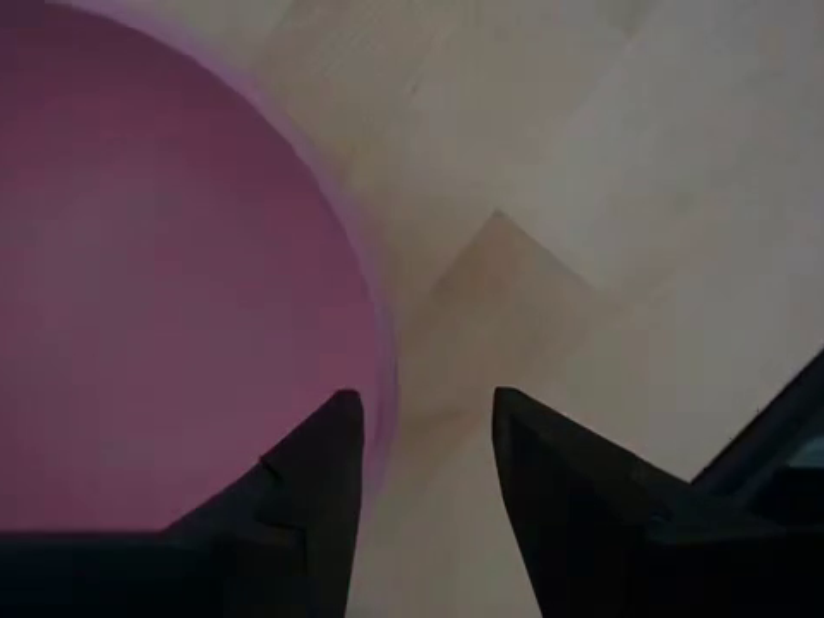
> How far to go forward till I'm level with the pink bowl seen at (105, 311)?
A) 13 cm
B) 7 cm
B
> To get my fingers lined up with the pink bowl, which way and how far do I move sideways?
A) 10 cm right
B) 10 cm left
B
